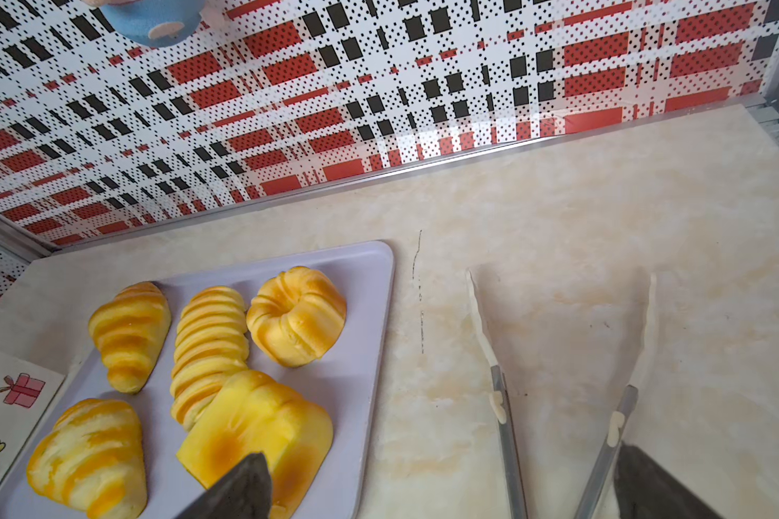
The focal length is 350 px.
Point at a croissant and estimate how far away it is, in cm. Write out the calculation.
Position in the image: (85, 465)
Edges: (50, 432), (145, 479)
Size in pixels = √((145 − 50)² + (479 − 432)²) = 106 px
True size ≈ 9.6 cm
Depth = focal length × true size ÷ size in pixels = 350 × 9.6 ÷ 106 = 31.7 cm
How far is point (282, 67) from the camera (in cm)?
44.5
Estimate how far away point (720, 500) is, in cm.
20.7
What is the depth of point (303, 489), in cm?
26.7
